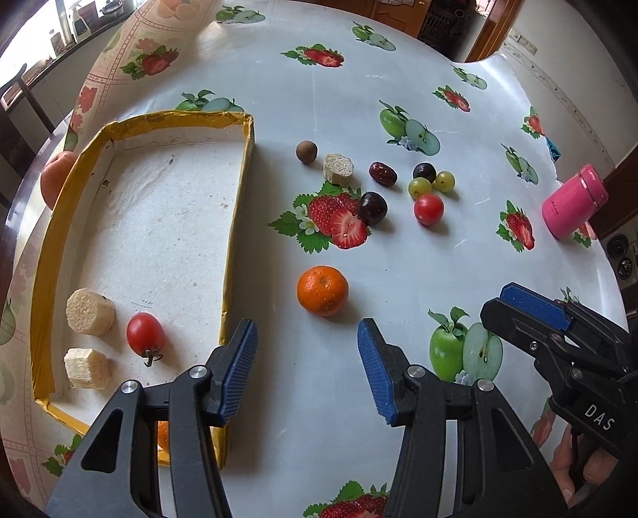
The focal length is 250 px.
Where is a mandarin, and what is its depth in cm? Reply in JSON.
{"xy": [322, 291], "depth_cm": 16.1}
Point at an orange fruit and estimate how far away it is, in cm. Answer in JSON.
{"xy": [162, 434], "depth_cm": 10.9}
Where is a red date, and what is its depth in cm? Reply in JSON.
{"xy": [382, 173], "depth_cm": 22.3}
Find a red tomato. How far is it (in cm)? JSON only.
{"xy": [146, 333], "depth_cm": 13.7}
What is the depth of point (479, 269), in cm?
20.7
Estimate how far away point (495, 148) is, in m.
0.290
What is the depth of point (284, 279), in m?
0.191
